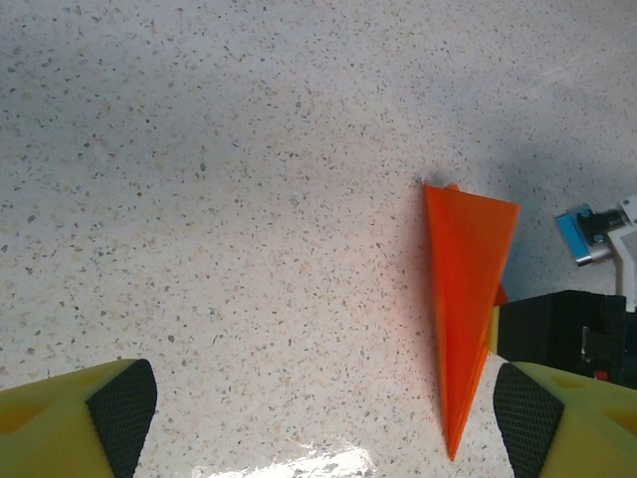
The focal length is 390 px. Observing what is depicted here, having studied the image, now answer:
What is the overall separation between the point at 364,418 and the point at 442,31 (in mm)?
337

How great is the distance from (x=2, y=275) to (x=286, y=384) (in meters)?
0.17

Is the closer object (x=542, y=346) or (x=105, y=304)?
(x=105, y=304)

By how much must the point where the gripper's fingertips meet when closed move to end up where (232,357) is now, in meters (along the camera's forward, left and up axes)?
(0.142, 0.054, -0.038)

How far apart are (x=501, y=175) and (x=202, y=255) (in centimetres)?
28.0

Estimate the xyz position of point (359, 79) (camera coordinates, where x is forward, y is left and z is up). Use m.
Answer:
(0.306, -0.033, 0.126)

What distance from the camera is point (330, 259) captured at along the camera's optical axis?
27.3cm

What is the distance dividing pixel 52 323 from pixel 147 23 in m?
0.19

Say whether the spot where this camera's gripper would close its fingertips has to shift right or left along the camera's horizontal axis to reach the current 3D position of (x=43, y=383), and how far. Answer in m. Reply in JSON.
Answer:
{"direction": "left", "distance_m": 0.056}

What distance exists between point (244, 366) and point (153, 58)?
7.87 inches

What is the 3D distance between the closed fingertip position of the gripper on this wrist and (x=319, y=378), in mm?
174

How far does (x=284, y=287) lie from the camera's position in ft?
0.84

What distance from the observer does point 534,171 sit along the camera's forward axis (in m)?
0.38

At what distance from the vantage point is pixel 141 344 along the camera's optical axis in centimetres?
21.6

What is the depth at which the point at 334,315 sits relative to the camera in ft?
0.88

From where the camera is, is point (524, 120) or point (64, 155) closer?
point (64, 155)

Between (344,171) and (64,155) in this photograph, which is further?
(344,171)

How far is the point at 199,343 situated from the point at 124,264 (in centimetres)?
6.2

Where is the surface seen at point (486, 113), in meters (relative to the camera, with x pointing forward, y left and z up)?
(0.363, -0.158, 0.118)

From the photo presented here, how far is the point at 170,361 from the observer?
8.68 inches

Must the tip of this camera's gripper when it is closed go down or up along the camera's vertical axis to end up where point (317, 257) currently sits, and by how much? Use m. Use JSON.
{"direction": "up", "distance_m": 0.021}

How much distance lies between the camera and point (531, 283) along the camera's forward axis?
358mm

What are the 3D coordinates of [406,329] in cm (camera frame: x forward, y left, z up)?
(29.2, -6.6, -6.8)

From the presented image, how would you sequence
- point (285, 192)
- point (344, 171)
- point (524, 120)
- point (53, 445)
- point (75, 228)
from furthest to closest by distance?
point (524, 120), point (344, 171), point (285, 192), point (75, 228), point (53, 445)

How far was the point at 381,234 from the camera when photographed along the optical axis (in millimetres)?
294

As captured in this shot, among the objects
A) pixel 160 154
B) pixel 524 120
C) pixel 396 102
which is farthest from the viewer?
pixel 524 120

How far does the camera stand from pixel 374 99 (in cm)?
30.9
